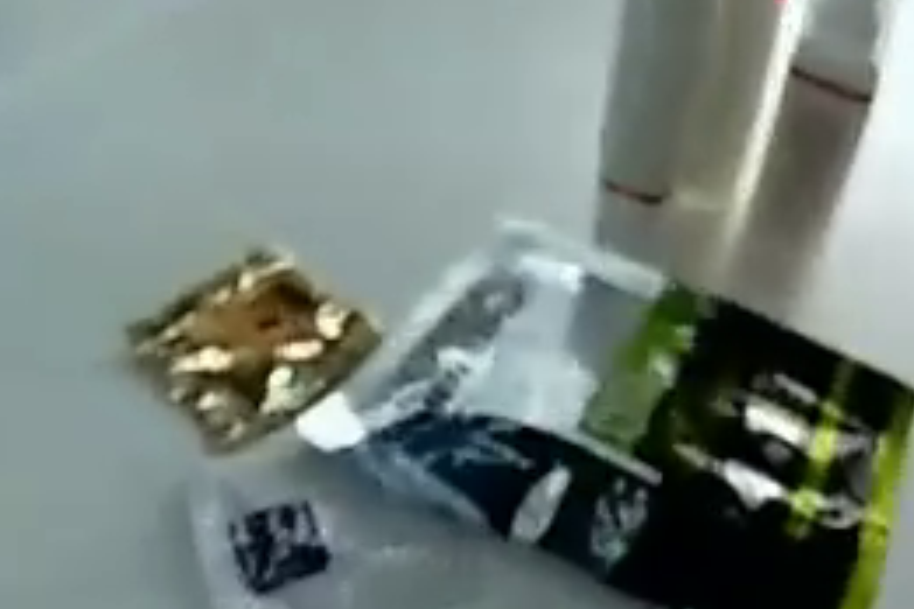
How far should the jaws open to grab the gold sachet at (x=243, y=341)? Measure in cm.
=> About 6.2 cm across.
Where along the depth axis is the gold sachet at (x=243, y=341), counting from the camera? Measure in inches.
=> Around 9.0 in.
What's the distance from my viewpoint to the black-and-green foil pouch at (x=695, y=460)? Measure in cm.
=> About 18.8 cm from the camera.
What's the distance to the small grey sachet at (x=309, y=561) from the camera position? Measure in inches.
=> Looks like 7.1 in.
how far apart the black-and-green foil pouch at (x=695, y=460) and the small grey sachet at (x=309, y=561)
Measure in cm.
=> Straight line: 10.5 cm.
